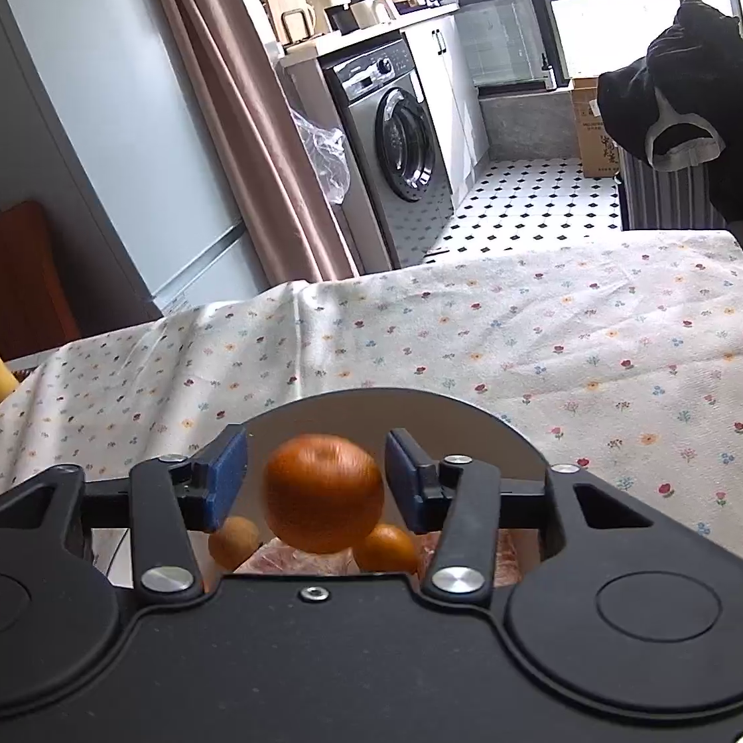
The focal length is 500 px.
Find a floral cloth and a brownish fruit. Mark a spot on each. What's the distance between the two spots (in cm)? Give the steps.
Floral cloth: pixel (644, 357), depth ≈ 24.0 cm
Brownish fruit: pixel (324, 489), depth ≈ 11.6 cm
Offset in the image plane ≈ 19.0 cm
Depth offset = 24.0 − 11.6 = 12.4 cm
Distance = √(offset in the image plane² + depth offset²) = √(19.0² + 12.4²) = 22.7 cm
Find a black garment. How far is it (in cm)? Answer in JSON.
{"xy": [692, 67], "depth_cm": 65.0}
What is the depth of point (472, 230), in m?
1.982
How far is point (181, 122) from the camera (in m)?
1.043
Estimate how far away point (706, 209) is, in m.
0.813
